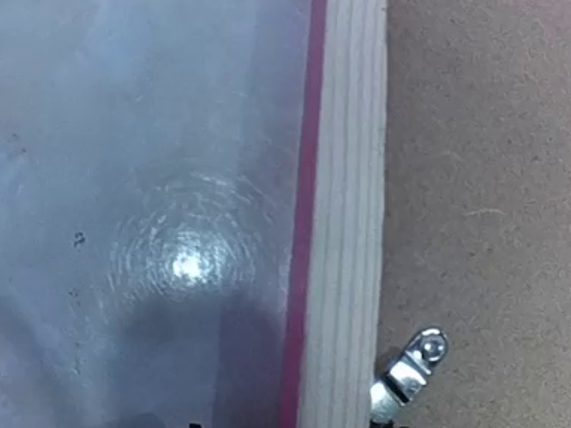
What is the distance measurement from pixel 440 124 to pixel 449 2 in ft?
0.123

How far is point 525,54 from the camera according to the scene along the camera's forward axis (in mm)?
134

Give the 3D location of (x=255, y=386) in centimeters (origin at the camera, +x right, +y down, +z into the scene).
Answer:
(-0.6, 3.7, 10.9)

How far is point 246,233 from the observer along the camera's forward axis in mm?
115

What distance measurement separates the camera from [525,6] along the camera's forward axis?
13.7cm

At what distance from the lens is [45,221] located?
108 millimetres

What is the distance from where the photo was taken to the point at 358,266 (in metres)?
0.105

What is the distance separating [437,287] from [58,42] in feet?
0.355

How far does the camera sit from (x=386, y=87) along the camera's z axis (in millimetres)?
117

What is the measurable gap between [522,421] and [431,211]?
0.190 feet

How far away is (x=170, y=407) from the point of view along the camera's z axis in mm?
105

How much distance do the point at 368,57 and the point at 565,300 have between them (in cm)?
8.0

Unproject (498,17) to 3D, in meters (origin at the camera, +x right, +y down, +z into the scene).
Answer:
(0.061, -0.056, 0.135)

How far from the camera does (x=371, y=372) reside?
102mm

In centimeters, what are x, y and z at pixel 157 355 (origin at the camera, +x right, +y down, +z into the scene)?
(-2.7, 3.0, 10.7)

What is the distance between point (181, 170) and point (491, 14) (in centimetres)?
9.6

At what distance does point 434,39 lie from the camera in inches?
5.09
